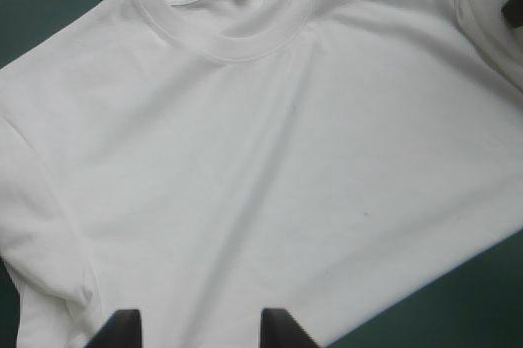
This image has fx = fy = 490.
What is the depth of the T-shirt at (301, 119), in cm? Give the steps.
True size ≈ 45.0 cm
Edges: (20, 301), (455, 21)
Size in the image = sqrt((455 - 20)^2 + (301 - 21)^2) = 517 px
Depth = focal length * true size / size in the image = 490 * 45.0 / 517 = 42.6 cm
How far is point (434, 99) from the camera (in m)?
0.440
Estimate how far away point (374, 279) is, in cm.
38.6
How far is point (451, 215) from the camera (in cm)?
40.9
